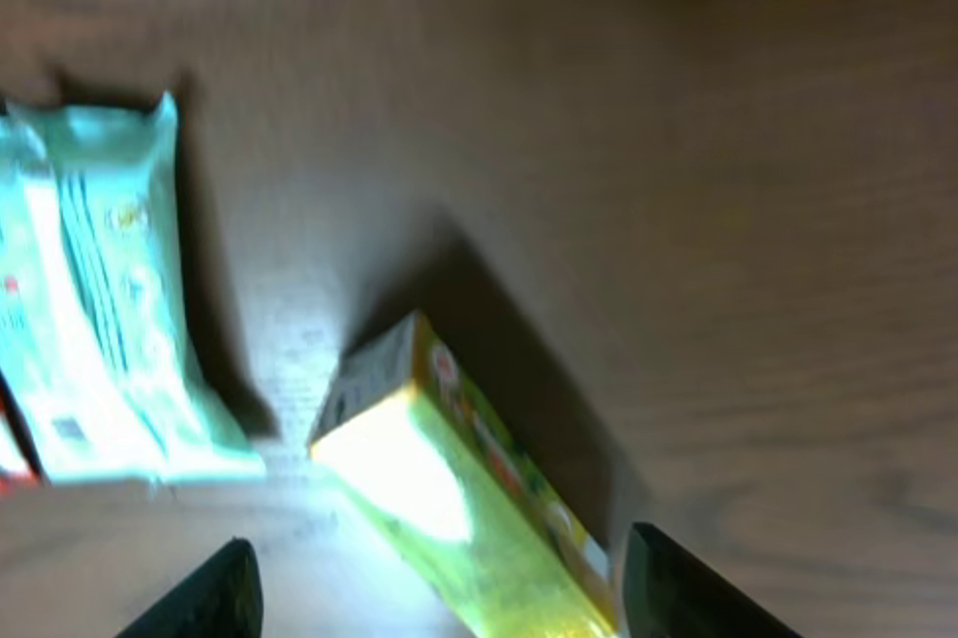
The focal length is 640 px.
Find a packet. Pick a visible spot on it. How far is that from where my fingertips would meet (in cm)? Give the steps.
Where the fingertips would meet: at (425, 586), depth ≈ 9.5 cm
Packet: at (50, 180), depth ≈ 17.8 cm
Ahead = object depth − fingertip depth = 17.8 − 9.5 = 8.3 cm
Right of the fingertips ≈ -10.6 cm
Down from the fingertips ≈ -8.3 cm
Straight-line distance = √(ahead² + right² + down²) = √(8.3² + (-10.6)² + (-8.3)²) = 15.8 cm
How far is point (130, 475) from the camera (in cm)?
24.8
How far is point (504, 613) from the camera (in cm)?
20.1
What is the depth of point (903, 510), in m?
0.246
